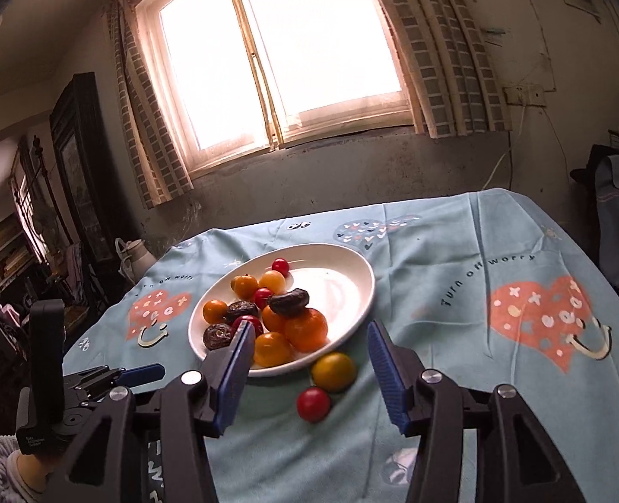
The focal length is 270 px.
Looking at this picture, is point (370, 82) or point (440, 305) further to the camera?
point (370, 82)

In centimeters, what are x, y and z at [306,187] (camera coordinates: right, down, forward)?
(-1.1, -27.1, 110.1)

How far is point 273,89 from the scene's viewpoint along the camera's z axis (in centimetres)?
92.4

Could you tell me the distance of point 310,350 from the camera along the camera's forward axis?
26.7 centimetres

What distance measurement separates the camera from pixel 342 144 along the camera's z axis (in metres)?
0.969

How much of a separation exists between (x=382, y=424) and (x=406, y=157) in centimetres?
95.6

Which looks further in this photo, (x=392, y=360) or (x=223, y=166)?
(x=223, y=166)

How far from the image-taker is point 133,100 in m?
0.903

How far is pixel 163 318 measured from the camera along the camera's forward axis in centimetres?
39.7

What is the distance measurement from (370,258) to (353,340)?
154 mm

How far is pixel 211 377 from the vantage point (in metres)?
0.080

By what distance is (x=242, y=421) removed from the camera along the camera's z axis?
0.717 feet

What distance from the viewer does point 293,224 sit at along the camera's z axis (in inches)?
24.60

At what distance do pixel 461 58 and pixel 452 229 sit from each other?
0.631 m

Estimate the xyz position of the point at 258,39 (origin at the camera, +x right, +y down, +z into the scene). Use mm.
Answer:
(-216, -880, 830)

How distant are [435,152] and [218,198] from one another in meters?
0.995

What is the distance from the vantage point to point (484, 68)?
21.17 inches

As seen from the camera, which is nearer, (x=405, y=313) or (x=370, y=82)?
(x=405, y=313)

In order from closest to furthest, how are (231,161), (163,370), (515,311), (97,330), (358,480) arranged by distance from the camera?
(358,480) < (515,311) < (163,370) < (97,330) < (231,161)

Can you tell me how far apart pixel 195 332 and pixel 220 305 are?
52mm

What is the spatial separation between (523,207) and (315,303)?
0.425 metres

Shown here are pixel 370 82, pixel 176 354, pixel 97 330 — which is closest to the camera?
pixel 176 354

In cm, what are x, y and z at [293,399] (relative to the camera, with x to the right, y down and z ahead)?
(-1.7, 14.4, 23.1)
